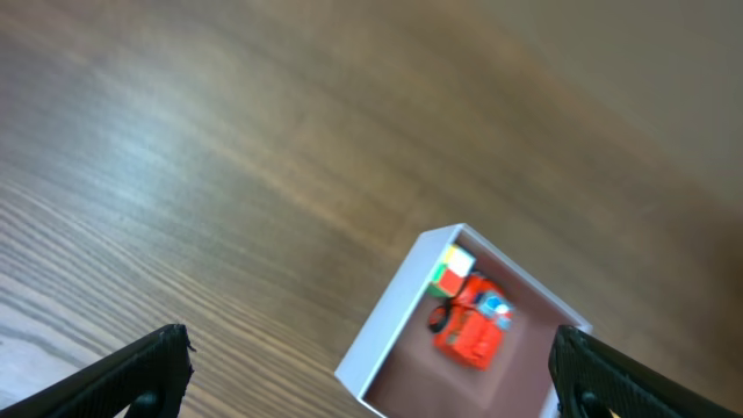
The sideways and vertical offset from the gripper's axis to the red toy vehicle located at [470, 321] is 102 millimeters right and 203 millimeters down.
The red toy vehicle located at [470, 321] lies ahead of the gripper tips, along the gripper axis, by 229 millimeters.
